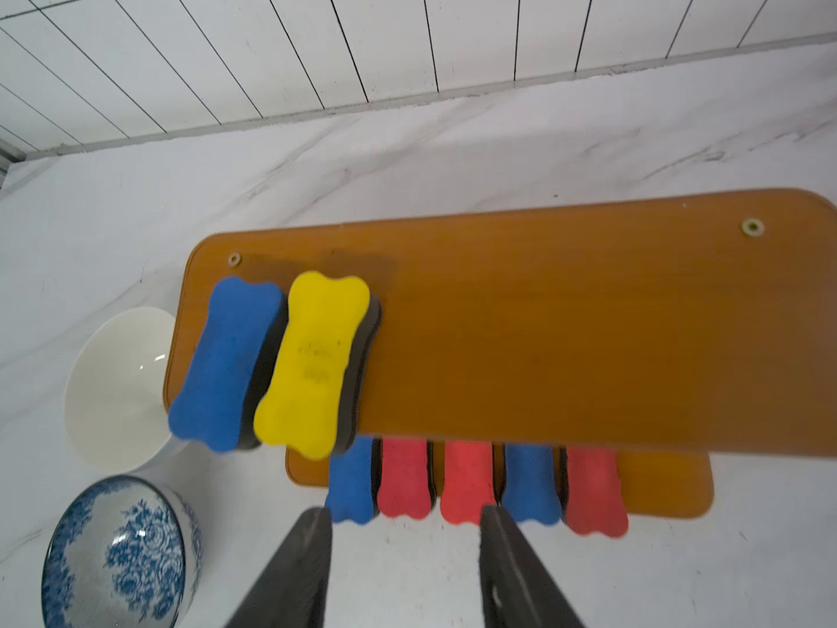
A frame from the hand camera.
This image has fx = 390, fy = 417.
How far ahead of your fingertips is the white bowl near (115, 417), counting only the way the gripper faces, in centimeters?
That'd be 19.3 centimeters.
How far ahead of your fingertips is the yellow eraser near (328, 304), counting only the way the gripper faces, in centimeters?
That'd be 8.9 centimeters.
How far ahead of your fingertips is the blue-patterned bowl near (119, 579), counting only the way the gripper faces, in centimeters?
That'd be 12.1 centimeters.
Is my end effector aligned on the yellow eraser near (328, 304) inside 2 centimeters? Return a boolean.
false
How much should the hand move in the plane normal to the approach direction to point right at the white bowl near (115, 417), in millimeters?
It's 248 millimeters left and 140 millimeters down.
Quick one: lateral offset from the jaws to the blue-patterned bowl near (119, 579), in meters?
Just about 0.227 meters left.
